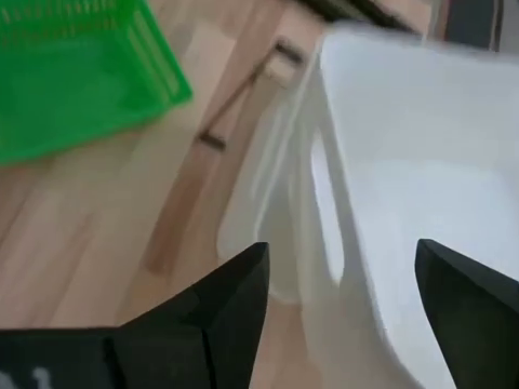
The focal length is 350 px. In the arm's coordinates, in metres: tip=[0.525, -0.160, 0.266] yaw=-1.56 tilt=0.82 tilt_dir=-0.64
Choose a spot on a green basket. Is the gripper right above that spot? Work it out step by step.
Green basket: at (70, 75)
Going straight down, the gripper lands at: (159, 276)
Offset right in the image ≈ -0.097 m
Offset up in the image ≈ 0.174 m
Image right, in the arm's axes = (cos(yaw), sin(yaw)) = (cos(-1.56), sin(-1.56)) = (0.011, -1.000)
Image up, in the arm's axes = (-sin(yaw), cos(yaw)) = (1.000, 0.011)
Move = offset right * image right + offset up * image up = -0.097 * (0.011, -1.000) + 0.174 * (1.000, 0.011) = (0.173, 0.099) m
New position = tip + move = (0.525, -0.160) + (0.173, 0.099) = (0.698, -0.061) m
Length of the move = sqrt(0.173^2 + 0.099^2) = 0.199 m
Lined up (within 0.02 m)? 0.199 >= 0.02, so no
